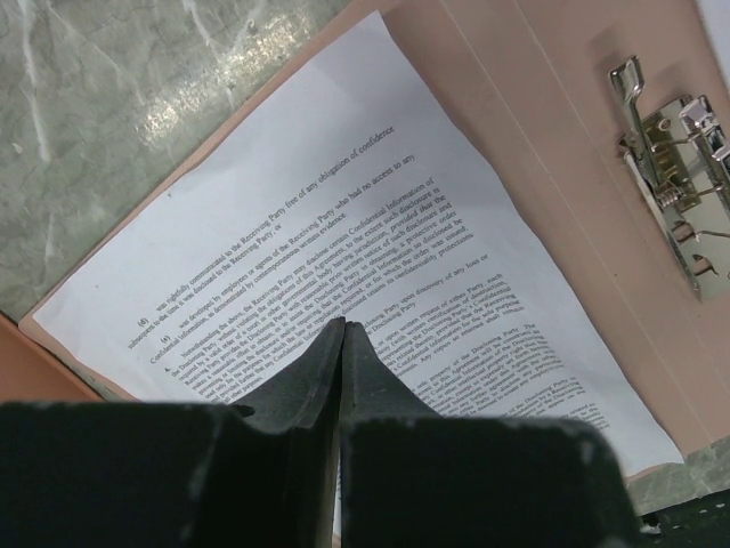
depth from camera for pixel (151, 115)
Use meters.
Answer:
0.170 metres.
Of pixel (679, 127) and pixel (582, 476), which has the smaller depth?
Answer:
Pixel (582, 476).
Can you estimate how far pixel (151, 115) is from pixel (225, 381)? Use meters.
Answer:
0.133 metres.
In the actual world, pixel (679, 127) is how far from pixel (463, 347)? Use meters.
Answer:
0.131 metres.
